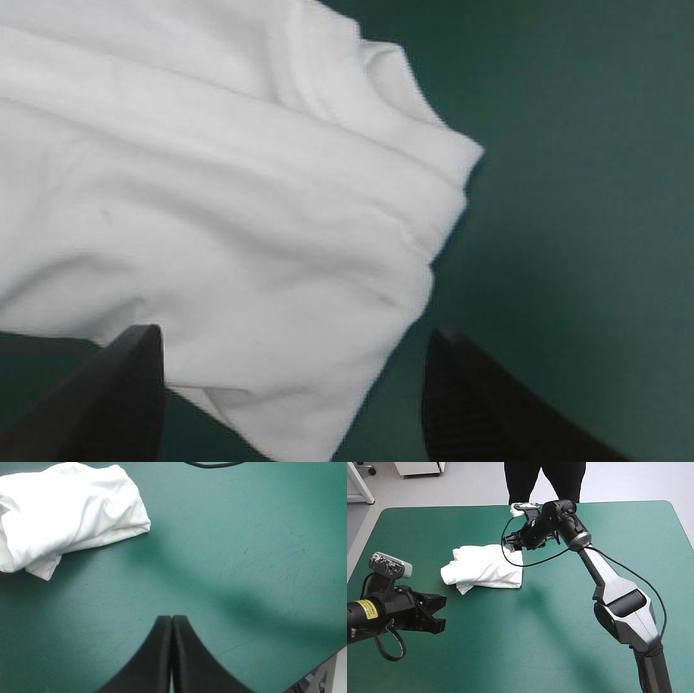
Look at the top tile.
How far are the tips of the gripper jaws from the T-shirt at pixel (162, 185)? Roughly is fine. Tell me briefly.
Close to 140 mm.
